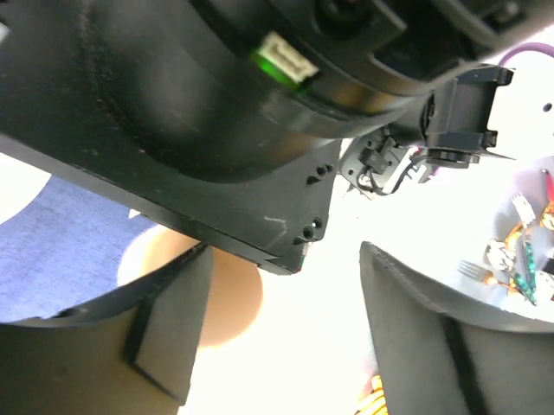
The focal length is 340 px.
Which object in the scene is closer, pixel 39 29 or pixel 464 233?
pixel 39 29

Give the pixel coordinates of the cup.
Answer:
[229,294]

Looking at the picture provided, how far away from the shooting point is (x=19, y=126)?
0.200 feet

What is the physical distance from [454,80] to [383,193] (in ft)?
0.508

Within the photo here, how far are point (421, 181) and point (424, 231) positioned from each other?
7.5 cm

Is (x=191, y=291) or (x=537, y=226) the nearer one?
(x=191, y=291)

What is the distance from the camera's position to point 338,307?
1.446 ft

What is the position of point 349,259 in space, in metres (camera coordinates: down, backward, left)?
(0.065, -0.427, -0.086)

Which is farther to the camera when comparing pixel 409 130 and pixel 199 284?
pixel 409 130

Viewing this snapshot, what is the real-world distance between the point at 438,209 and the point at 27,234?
479 mm

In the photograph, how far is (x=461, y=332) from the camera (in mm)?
62

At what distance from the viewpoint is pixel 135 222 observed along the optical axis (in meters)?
0.311

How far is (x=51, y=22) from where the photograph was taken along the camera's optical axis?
0.212ft

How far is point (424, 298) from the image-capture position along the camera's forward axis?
8.5cm

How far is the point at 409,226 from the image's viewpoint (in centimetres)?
46.1

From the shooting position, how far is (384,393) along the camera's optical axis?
0.113 m

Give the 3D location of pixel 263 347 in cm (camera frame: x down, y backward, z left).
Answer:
(16.9, -40.8, 2.2)

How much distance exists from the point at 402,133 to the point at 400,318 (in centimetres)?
31.3
